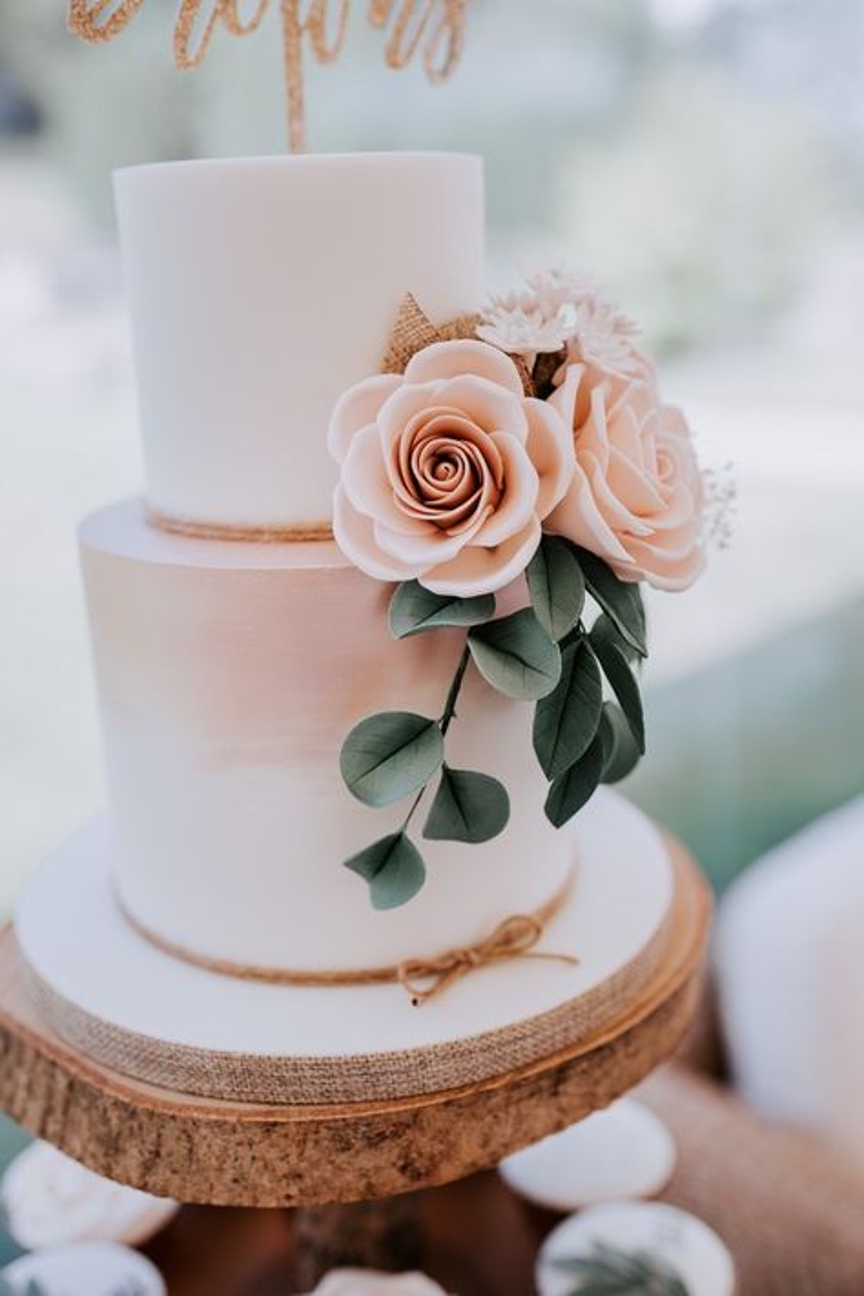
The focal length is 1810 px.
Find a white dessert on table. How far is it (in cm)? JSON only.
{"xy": [596, 1160], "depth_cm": 88.6}
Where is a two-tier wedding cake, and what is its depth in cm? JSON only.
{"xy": [360, 649], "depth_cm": 62.6}
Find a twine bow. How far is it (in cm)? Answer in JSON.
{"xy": [476, 957], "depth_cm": 67.4}
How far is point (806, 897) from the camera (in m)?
1.052
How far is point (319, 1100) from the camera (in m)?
0.625
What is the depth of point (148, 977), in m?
0.674
